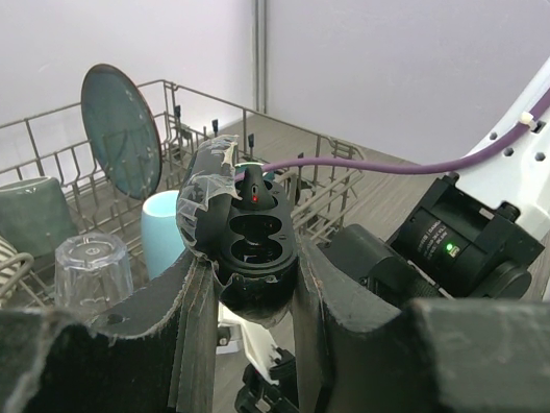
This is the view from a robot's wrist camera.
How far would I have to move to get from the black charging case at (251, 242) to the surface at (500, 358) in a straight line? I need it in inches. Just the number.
3.6
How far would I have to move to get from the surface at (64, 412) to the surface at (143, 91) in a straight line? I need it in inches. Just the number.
32.8
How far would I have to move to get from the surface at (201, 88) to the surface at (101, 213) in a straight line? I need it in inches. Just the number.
15.6
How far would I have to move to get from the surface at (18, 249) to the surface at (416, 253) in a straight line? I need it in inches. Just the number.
17.8
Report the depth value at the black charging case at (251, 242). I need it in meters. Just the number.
0.120
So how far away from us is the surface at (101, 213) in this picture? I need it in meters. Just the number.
0.656
